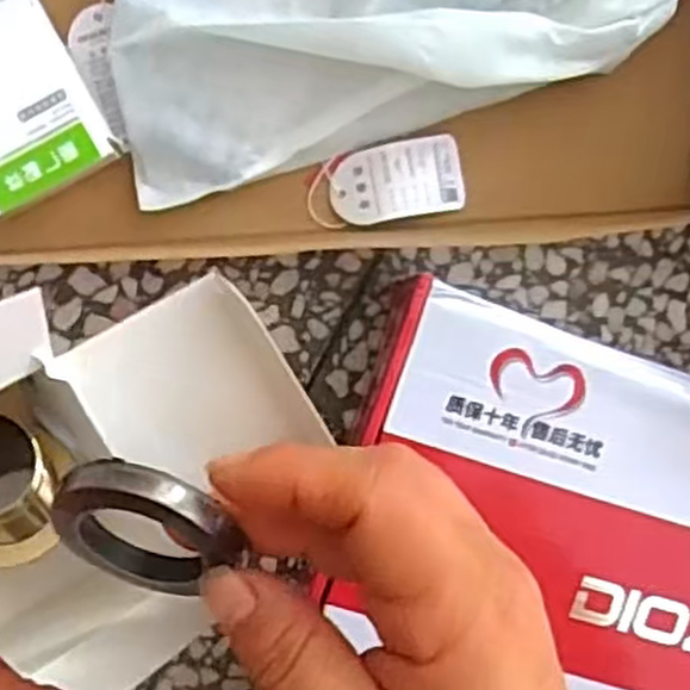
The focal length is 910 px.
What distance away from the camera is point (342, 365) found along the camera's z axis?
45.4cm

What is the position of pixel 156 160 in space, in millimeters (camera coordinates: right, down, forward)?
(-87, -84, 418)

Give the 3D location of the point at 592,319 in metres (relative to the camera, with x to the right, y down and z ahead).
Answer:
(0.124, -0.012, 0.463)

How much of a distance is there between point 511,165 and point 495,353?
4.37 inches

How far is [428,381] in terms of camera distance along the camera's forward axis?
15.40 inches

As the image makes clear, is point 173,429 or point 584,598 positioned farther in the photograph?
point 584,598

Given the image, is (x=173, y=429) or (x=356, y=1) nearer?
(x=173, y=429)

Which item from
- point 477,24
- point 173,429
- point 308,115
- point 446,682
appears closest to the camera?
point 446,682

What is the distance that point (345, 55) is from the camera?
398 mm

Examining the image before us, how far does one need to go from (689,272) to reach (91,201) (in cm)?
29.7

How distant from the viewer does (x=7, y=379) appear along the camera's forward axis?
232 mm

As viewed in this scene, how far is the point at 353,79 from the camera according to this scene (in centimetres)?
42.6

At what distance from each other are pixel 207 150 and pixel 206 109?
0.020 m

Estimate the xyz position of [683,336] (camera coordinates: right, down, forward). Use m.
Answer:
(0.171, -0.004, 0.469)

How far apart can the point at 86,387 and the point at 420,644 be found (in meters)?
0.114

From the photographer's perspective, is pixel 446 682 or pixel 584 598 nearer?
pixel 446 682

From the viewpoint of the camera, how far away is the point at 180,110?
416mm

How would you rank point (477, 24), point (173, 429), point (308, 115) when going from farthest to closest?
1. point (308, 115)
2. point (477, 24)
3. point (173, 429)

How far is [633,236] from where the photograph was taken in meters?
0.463

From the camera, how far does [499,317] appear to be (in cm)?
38.9

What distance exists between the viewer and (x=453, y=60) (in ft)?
1.284

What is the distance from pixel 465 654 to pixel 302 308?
0.285 meters

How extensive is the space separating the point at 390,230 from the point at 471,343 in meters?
0.083
